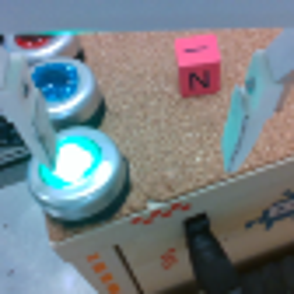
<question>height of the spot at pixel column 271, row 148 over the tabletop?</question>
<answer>0.0 centimeters</answer>
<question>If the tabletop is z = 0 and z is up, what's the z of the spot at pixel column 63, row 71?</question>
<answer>4.4 centimeters</answer>
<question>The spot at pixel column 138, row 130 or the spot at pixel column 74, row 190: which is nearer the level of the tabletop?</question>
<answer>the spot at pixel column 138, row 130</answer>
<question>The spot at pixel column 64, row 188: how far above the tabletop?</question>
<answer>3.8 centimeters</answer>
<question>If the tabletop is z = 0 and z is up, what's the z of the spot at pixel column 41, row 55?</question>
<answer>3.8 centimeters</answer>
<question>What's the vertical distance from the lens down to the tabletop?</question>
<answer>24.6 centimeters</answer>
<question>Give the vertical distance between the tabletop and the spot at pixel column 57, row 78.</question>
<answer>4.2 centimeters</answer>
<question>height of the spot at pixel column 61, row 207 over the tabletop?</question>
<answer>3.1 centimeters</answer>
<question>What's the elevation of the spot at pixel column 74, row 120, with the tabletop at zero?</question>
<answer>2.7 centimeters</answer>
